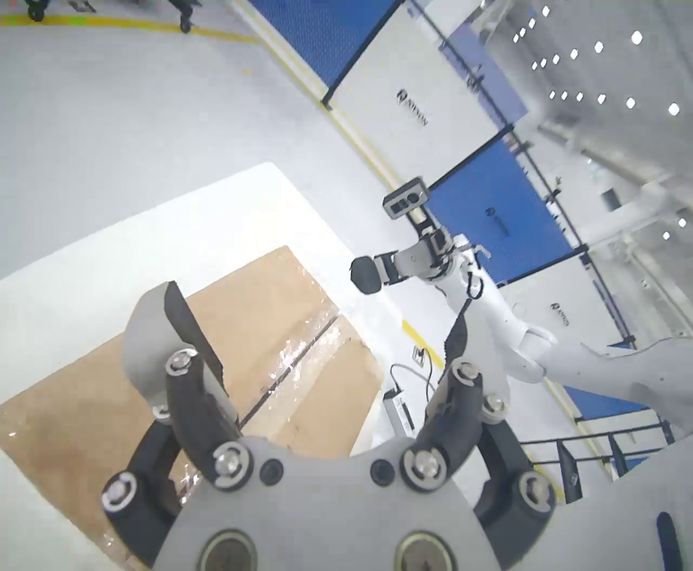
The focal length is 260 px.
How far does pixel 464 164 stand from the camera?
2474 millimetres

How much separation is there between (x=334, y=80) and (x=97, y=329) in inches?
118.23

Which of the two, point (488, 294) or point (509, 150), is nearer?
point (488, 294)

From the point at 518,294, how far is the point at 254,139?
3.22 metres

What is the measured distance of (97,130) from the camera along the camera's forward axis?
1.01 meters

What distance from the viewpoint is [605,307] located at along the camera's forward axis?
2.64 m

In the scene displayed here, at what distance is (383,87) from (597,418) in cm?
492.0

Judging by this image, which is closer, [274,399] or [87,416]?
[87,416]

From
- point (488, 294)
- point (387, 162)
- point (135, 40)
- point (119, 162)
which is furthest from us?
point (387, 162)

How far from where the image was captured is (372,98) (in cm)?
241.1

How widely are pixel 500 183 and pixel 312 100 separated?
202.2cm

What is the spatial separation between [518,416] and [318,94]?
379.7 centimetres

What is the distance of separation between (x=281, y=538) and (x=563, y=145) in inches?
231.15

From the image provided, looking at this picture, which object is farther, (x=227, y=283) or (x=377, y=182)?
(x=377, y=182)

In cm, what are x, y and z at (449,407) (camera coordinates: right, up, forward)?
(3.6, -3.5, 7.7)

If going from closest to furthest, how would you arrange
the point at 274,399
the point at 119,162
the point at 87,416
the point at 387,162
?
the point at 87,416 → the point at 274,399 → the point at 119,162 → the point at 387,162

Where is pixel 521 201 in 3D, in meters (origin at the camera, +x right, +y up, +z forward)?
(1.852, 0.862, 2.453)

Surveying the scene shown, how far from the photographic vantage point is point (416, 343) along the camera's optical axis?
186.1 cm

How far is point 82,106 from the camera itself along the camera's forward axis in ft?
3.30

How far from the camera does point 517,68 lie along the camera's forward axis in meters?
3.95

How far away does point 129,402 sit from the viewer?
0.18 meters

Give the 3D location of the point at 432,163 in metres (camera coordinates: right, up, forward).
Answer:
(1.023, 1.276, 2.572)

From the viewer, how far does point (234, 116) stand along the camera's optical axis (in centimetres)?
164.0
